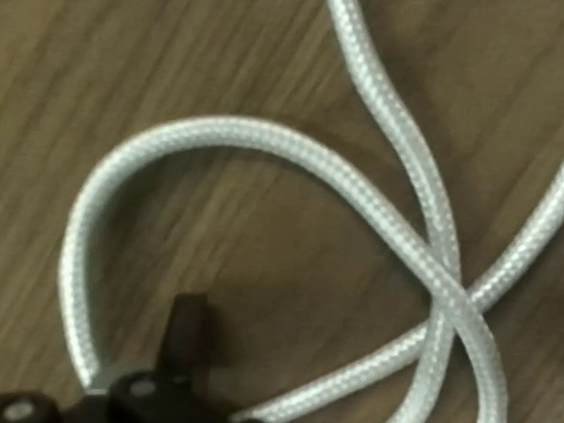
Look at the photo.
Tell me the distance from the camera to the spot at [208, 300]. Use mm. 159 mm
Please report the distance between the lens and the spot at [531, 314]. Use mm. 161 mm
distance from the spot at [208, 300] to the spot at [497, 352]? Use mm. 65 mm
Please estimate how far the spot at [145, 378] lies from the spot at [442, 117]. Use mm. 84 mm
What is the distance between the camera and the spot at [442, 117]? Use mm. 152 mm
